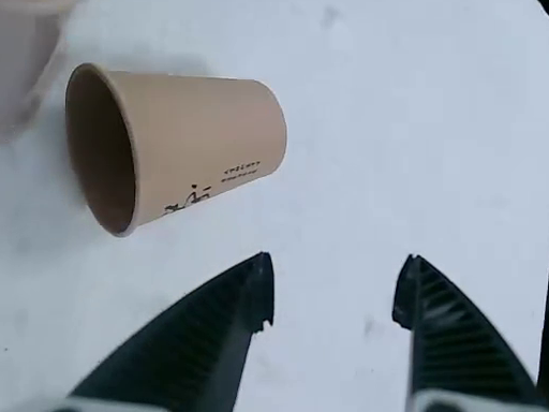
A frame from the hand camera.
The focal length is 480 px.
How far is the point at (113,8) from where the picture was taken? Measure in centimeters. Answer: roughly 25.6 cm
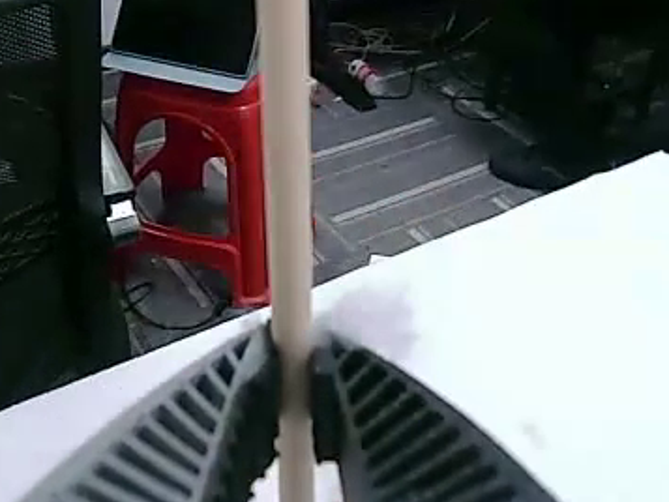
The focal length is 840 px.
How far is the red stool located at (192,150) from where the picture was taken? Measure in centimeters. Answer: roughly 172.1 cm
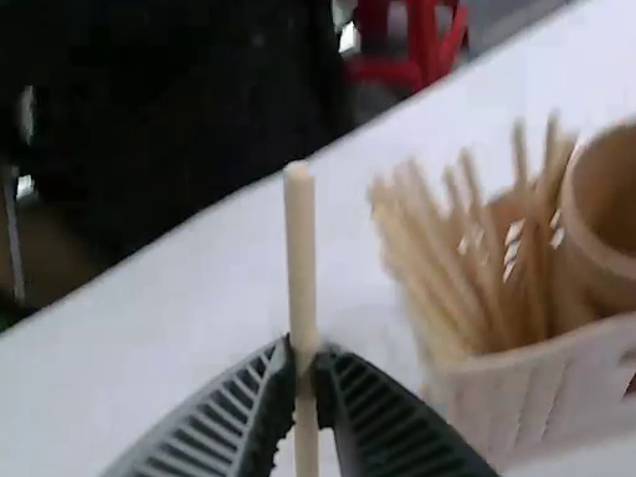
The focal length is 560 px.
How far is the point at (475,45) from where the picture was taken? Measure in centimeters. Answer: roughly 162.0 cm
